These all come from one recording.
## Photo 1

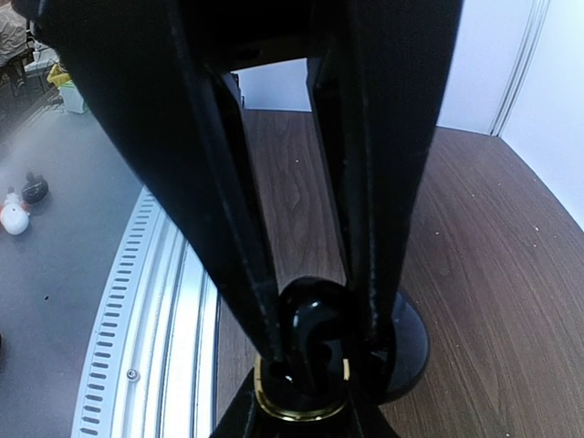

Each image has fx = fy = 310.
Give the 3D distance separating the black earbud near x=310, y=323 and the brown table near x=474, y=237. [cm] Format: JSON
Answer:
{"answer_cm": 43.6}
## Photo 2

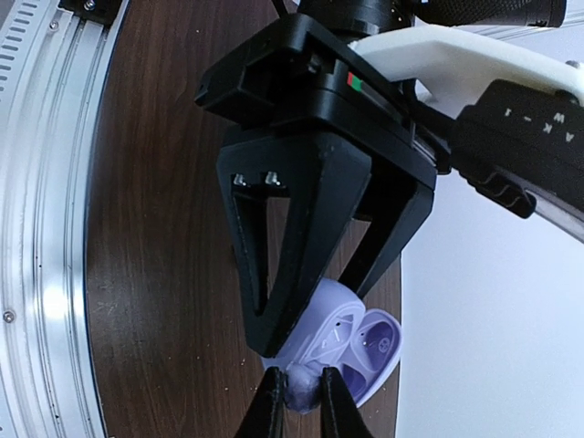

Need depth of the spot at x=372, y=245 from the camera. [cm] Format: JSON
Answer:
{"answer_cm": 10.9}
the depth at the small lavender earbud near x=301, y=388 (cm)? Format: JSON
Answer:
{"answer_cm": 9.0}
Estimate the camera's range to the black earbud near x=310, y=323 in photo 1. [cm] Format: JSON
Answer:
{"answer_cm": 6.1}
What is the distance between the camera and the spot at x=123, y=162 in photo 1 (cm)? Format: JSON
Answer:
{"answer_cm": 45.0}
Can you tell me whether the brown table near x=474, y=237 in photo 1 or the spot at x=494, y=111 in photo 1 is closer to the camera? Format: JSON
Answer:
{"answer": "brown table near x=474, y=237 in photo 1"}
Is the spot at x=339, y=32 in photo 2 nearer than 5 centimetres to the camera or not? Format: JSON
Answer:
{"answer": false}
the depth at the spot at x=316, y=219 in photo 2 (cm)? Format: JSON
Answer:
{"answer_cm": 8.4}
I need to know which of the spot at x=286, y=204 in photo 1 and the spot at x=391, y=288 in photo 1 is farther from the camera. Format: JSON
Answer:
{"answer": "spot at x=286, y=204 in photo 1"}
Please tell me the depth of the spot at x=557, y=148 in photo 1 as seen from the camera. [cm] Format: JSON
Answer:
{"answer_cm": 55.3}
